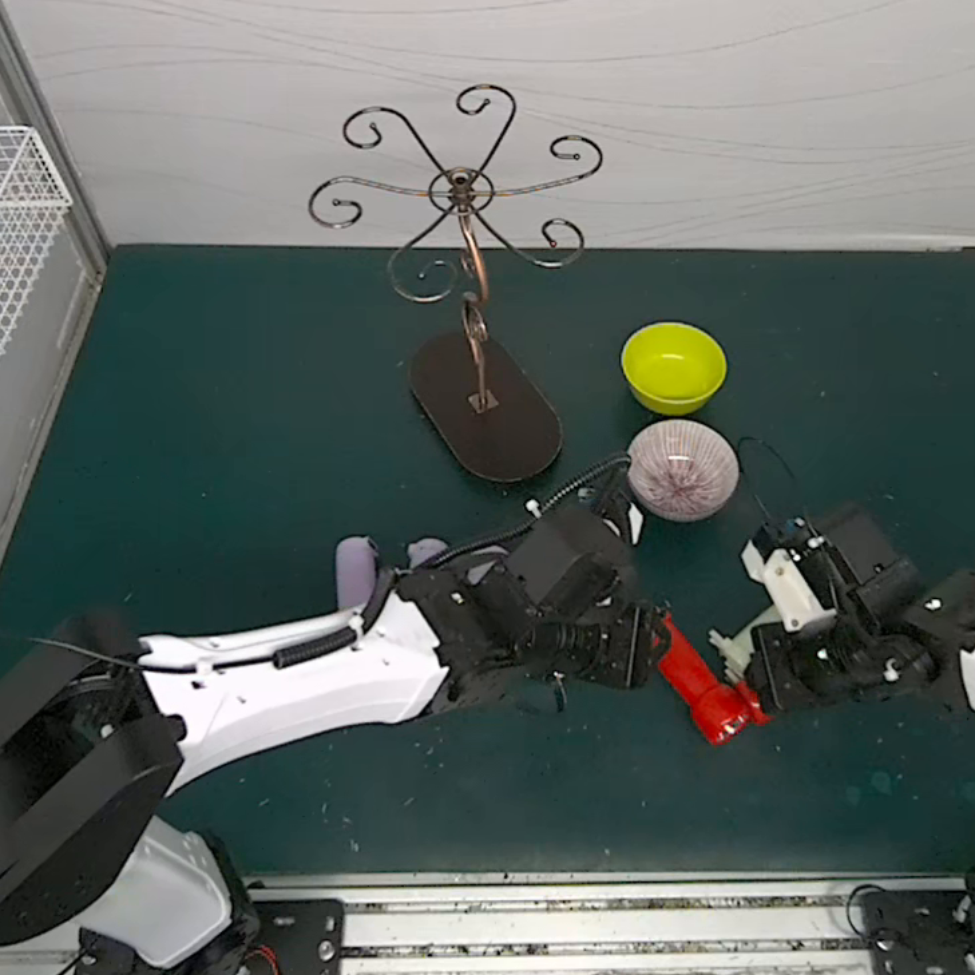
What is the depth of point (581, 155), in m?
0.86
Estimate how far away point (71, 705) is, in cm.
45.2
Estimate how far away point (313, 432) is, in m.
1.07
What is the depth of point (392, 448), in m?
1.05
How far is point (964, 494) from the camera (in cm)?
102.1
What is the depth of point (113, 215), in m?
1.22
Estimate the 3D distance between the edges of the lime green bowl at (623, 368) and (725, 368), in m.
0.11
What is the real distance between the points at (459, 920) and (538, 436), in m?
0.46
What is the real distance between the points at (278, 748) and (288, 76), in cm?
74.8
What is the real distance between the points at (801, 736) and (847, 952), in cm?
16.1
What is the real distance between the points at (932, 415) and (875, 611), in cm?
50.4
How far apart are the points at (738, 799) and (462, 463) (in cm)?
40.9
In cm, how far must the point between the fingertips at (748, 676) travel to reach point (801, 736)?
7.0
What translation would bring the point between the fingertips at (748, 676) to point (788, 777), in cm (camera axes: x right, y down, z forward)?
3.3, 8.6, -0.8
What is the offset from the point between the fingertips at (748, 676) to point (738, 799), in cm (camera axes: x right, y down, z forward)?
-1.4, 9.4, -3.0
